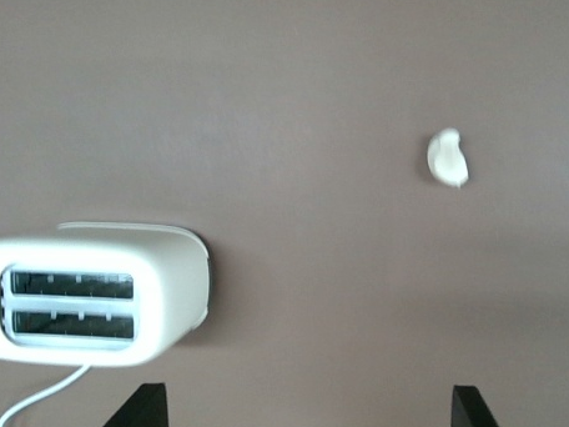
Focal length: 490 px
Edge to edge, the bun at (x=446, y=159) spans 4.7 cm.
